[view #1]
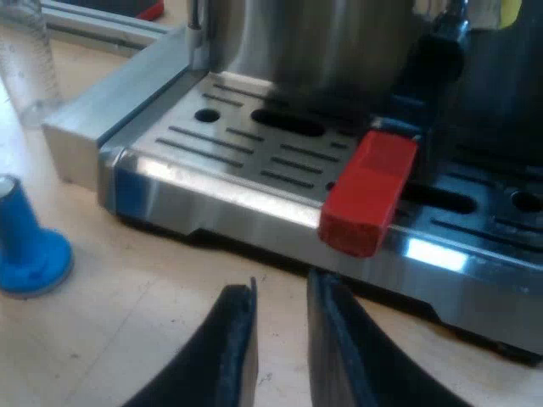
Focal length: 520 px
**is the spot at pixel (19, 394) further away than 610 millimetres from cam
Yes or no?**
No.

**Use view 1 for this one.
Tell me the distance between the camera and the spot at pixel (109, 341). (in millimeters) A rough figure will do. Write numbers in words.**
Three hundred five millimetres.

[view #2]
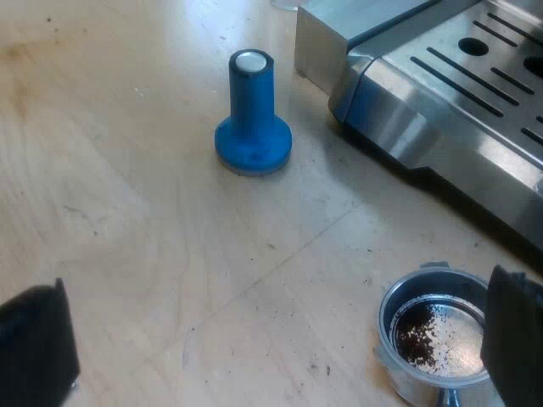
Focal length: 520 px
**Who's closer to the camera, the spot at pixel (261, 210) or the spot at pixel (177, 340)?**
The spot at pixel (177, 340).

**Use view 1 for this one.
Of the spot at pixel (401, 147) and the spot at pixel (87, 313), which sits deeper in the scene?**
The spot at pixel (87, 313).

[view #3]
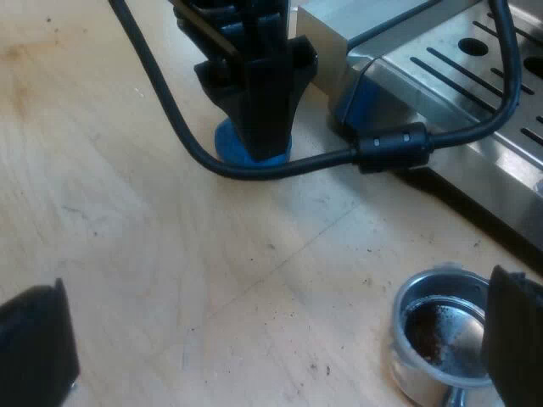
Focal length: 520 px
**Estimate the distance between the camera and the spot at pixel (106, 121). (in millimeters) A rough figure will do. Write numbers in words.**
Three hundred sixty-one millimetres.

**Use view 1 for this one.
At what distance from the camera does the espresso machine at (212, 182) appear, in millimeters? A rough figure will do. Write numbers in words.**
Three hundred twenty-six millimetres.

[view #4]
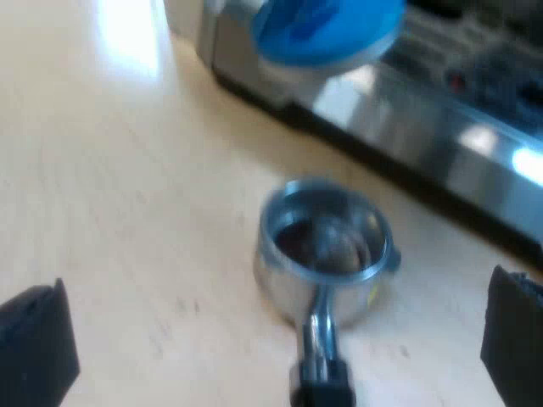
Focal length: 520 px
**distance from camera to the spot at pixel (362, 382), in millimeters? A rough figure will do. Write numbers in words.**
Two hundred twenty-three millimetres.

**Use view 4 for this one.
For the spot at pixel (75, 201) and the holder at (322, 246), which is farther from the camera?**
The spot at pixel (75, 201).

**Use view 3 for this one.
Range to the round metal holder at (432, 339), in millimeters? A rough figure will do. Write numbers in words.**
Two hundred forty-eight millimetres.

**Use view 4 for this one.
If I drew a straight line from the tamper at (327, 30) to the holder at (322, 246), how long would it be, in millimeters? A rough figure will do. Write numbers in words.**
One hundred twelve millimetres.

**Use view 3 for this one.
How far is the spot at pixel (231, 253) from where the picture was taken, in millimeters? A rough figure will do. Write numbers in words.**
Two hundred ninety-six millimetres.

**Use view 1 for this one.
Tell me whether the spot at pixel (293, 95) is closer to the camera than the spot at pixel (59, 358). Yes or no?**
No.

